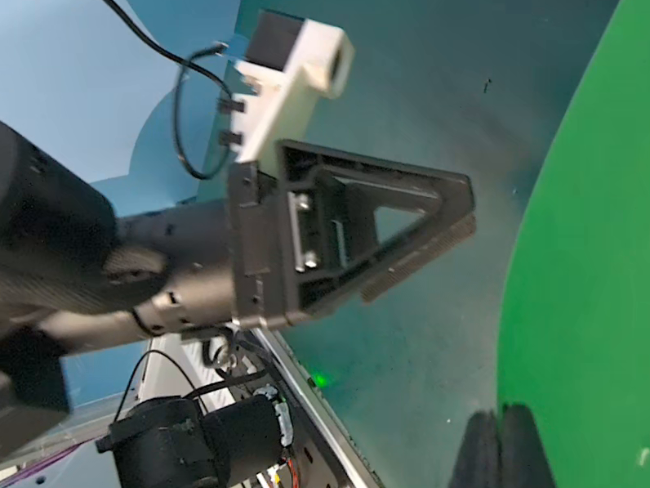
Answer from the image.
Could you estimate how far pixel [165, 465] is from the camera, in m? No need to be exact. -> That's 0.52 m.
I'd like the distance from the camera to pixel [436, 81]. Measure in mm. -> That's 395 mm.
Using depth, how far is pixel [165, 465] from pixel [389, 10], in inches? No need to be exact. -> The distance is about 15 in.
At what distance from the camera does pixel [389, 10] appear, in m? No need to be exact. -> It's about 0.43 m away.
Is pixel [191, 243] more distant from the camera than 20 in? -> no
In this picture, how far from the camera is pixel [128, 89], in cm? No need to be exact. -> It's about 68 cm away.
